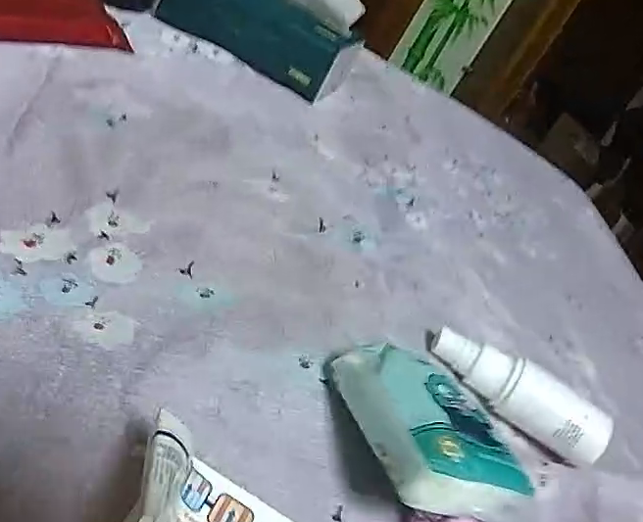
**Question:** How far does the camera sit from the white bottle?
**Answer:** Approximately 265 mm.

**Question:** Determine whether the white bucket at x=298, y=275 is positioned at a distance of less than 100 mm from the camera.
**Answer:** Not in the image.

